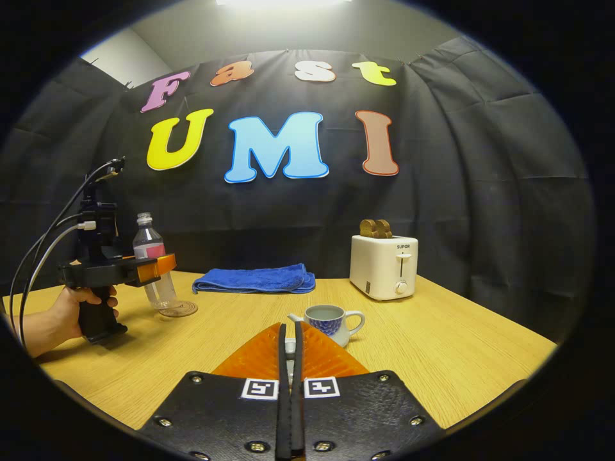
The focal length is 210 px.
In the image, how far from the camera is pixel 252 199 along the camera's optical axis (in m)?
0.658

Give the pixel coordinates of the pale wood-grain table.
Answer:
(453, 358)

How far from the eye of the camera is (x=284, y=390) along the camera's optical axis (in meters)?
0.060

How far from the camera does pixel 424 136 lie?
663 mm

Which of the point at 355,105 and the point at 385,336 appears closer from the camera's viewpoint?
the point at 385,336

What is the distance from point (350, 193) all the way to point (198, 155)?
1.888 ft

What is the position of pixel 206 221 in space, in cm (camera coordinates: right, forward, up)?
(-35.2, 65.6, 3.9)

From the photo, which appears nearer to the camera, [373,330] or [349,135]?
[373,330]

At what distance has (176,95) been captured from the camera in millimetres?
627

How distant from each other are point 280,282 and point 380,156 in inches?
23.49

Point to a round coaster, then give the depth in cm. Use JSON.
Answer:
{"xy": [178, 310], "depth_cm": 34.2}

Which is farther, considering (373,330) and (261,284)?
(261,284)

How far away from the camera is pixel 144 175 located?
621 mm

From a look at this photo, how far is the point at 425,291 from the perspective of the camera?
1.577 ft

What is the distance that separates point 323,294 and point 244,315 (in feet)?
0.757

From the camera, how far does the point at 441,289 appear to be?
473 mm

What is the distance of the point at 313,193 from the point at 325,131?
0.272 m

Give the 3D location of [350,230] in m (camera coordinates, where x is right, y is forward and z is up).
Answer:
(0.146, 0.680, 0.002)

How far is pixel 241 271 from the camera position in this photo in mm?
642
